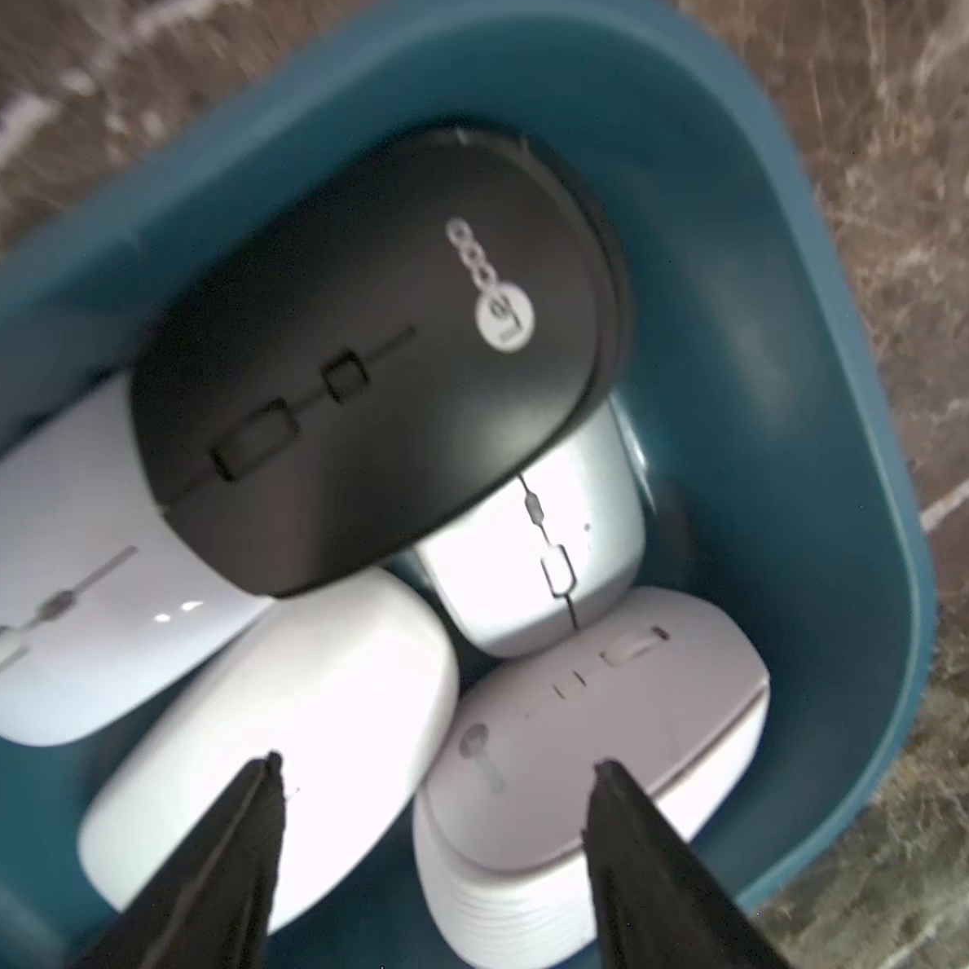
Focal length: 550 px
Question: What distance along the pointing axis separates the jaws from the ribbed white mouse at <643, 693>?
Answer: Ignoring sideways offset, the ribbed white mouse at <643, 693> is ahead of the fingertips along the gripper's axis by 0.030 meters.

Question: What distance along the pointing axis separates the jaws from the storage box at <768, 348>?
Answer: Ignoring sideways offset, the storage box at <768, 348> is ahead of the fingertips along the gripper's axis by 0.038 meters.

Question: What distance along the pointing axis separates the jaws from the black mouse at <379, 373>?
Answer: Ignoring sideways offset, the black mouse at <379, 373> is ahead of the fingertips along the gripper's axis by 0.026 meters.

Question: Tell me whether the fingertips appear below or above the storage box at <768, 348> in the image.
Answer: The fingertips appear below the storage box at <768, 348> in the image.

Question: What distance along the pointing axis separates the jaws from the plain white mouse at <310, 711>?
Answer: Ignoring sideways offset, the plain white mouse at <310, 711> is ahead of the fingertips along the gripper's axis by 0.026 meters.

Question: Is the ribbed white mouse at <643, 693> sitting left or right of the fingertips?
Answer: With respect to the fingers, the ribbed white mouse at <643, 693> is located on the right.

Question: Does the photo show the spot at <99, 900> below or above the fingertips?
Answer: The spot at <99, 900> appears below the fingertips in the photo.

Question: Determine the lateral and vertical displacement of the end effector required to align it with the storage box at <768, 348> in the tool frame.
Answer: The alignment correction needed for the storage box at <768, 348> in the gripper frame is 0.062 meters right and 0.062 meters up.

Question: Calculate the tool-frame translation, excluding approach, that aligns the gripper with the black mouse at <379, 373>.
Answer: To center the black mouse at <379, 373> on the tool axis, the gripper moves 0.009 meters left and 0.062 meters up.

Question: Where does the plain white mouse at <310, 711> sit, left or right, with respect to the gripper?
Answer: To grasp the plain white mouse at <310, 711>, the jaws have to slide left.

